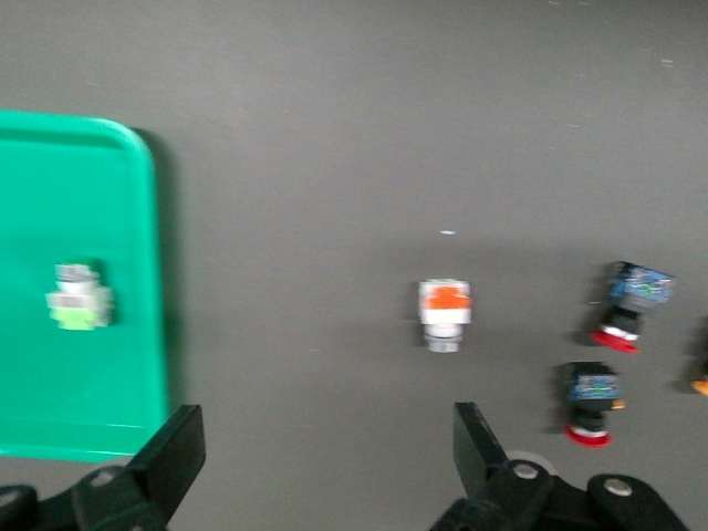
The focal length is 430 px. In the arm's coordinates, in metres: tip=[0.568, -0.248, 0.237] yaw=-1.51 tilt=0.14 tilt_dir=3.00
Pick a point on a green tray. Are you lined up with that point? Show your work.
Green tray: at (82, 393)
Where the gripper would land: (353, 277)
Error right in the picture ≈ -0.282 m
Error up in the picture ≈ -0.121 m
Picture right, in the arm's axes = (cos(yaw), sin(yaw)) = (cos(-1.51), sin(-1.51)) = (0.061, -0.998)
Picture up, in the arm's axes = (-sin(yaw), cos(yaw)) = (0.998, 0.061)
Move = error right · picture right + error up · picture up = -0.282 · (0.061, -0.998) + (-0.121) · (0.998, 0.061) = (-0.138, 0.274) m
New position = tip + move = (0.568, -0.248) + (-0.138, 0.274) = (0.430, 0.026) m
Distance to move = √((-0.138)² + 0.274²) = 0.307 m
Lined up (within 0.02 m)? 0.307 ≥ 0.02, so no
